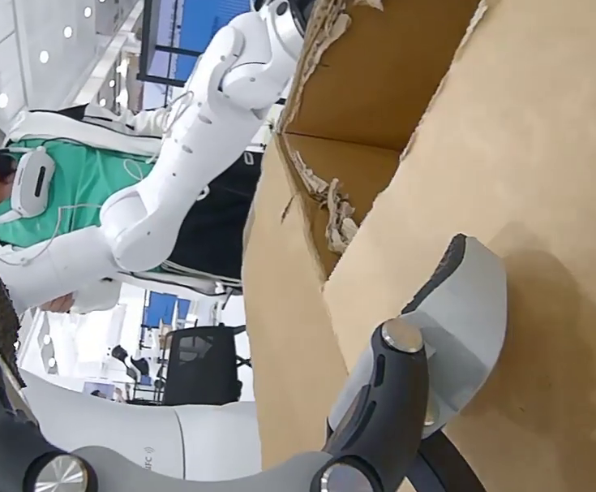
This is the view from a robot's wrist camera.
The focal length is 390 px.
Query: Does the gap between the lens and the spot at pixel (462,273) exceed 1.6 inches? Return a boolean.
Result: True
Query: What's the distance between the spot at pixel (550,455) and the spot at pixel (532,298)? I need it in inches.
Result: 1.5
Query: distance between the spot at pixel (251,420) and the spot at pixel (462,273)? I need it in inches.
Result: 17.6
